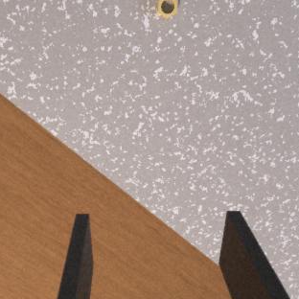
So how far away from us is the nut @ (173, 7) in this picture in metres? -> Roughly 0.212 metres from the viewpoint.
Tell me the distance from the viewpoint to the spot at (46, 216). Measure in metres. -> About 1.190 metres from the camera.
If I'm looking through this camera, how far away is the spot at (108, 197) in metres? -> Close to 1.177 metres.
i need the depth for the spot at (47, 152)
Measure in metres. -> I'd estimate 1.074 metres.
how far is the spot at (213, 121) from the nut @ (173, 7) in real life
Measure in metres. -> Estimated: 0.092 metres.
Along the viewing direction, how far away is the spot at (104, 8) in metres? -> About 0.213 metres from the camera.
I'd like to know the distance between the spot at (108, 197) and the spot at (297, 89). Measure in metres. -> Around 0.994 metres, point to point.
